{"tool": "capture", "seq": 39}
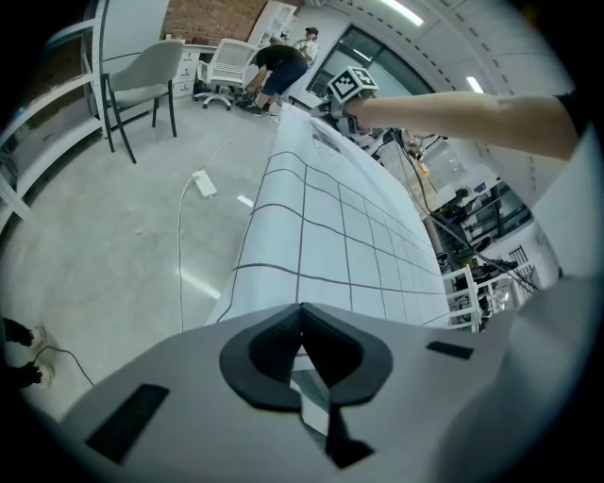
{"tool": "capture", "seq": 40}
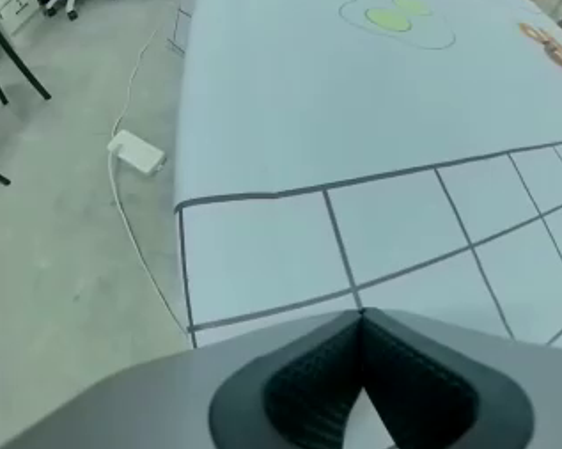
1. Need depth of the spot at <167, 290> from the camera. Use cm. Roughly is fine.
76cm.
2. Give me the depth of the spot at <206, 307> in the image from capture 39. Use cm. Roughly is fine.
It's about 55cm away.
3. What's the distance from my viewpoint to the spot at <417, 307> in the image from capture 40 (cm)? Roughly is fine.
I'd say 11cm.
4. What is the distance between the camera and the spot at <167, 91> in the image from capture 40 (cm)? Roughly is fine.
Approximately 100cm.
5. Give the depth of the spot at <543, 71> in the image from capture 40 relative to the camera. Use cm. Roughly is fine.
Somewhere near 16cm.
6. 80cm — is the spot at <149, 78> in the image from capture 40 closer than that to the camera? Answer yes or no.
No
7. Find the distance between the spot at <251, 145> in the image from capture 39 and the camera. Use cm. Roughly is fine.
118cm from the camera.
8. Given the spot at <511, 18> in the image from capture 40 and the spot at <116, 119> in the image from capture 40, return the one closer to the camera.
The spot at <511, 18> in the image from capture 40 is the nearer one.
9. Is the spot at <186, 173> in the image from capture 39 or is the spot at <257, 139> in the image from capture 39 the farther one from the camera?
The spot at <257, 139> in the image from capture 39, I'd say.
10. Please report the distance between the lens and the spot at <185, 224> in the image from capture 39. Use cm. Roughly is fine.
Roughly 65cm.
